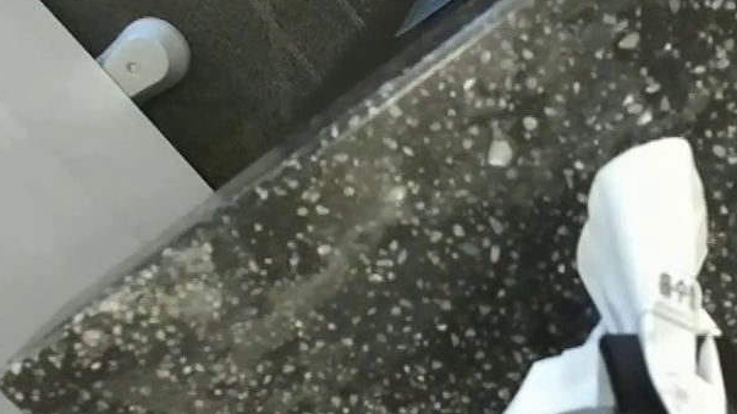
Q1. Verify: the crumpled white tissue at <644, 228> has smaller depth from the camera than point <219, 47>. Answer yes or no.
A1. Yes

